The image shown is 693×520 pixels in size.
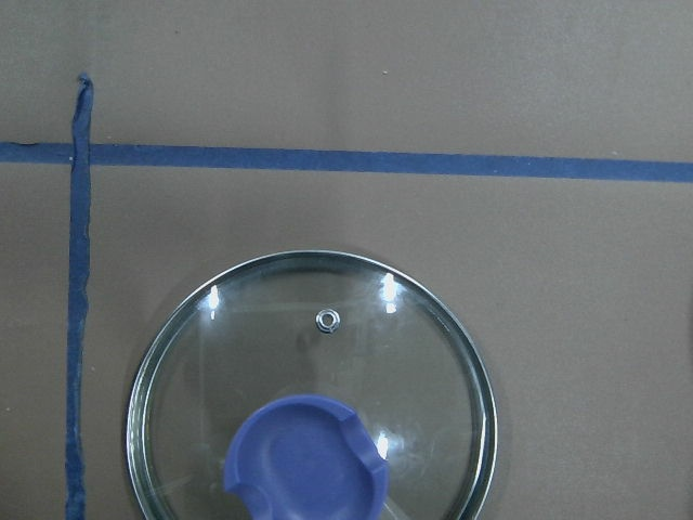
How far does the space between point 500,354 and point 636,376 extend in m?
0.068

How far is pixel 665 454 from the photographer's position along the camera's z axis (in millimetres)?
249

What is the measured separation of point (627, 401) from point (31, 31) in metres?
0.339

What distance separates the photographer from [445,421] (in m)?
0.245

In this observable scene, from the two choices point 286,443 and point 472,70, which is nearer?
point 286,443

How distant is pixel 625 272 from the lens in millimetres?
247

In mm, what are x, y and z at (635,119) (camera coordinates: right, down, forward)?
(141, -70, 246)

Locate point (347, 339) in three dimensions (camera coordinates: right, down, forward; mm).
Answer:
(0, 37, 243)

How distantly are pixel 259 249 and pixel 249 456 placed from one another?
3.74 inches

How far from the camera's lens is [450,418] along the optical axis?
0.245 meters

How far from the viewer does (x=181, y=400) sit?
0.793 ft

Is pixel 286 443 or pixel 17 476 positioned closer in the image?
pixel 286 443

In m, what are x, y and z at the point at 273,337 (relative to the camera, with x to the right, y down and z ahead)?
(-0.035, 0.036, 0.243)

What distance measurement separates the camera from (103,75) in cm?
23.9

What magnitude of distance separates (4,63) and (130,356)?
15.2cm

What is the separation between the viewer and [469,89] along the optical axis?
0.799ft

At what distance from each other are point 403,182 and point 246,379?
0.121 metres

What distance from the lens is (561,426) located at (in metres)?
0.247

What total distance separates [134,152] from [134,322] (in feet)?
0.266

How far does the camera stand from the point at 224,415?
242 millimetres

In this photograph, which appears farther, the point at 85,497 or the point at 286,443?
the point at 85,497
